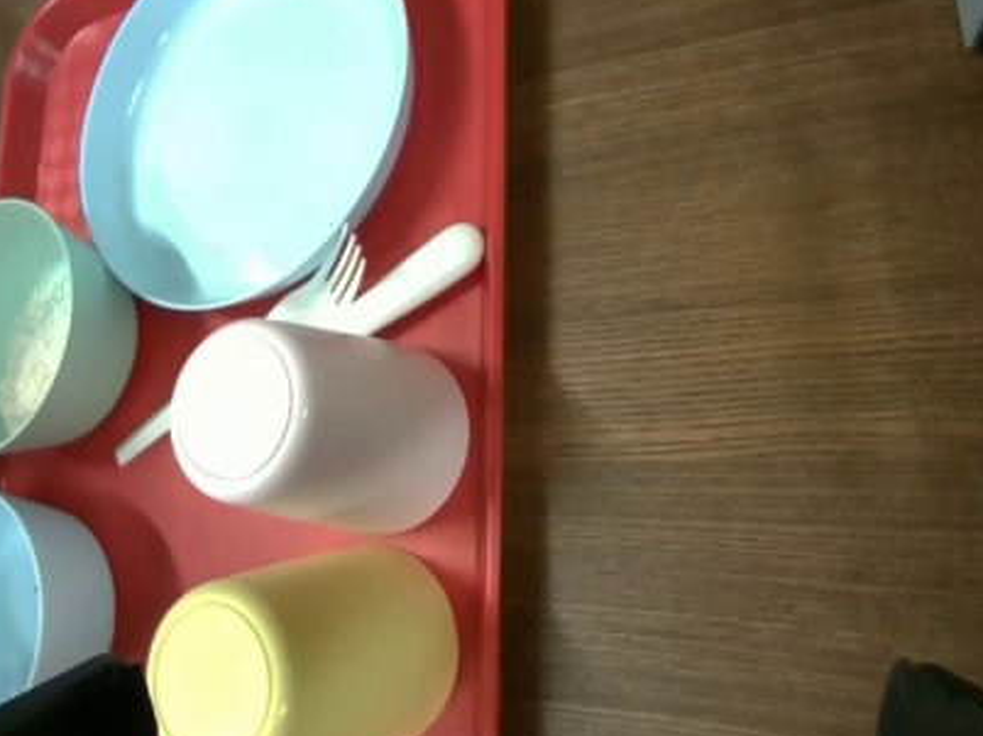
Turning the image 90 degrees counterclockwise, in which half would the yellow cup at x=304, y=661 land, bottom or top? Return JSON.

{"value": "bottom"}

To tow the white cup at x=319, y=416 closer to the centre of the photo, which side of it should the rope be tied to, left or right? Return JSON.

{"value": "right"}

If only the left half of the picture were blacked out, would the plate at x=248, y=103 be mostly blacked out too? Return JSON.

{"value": "yes"}

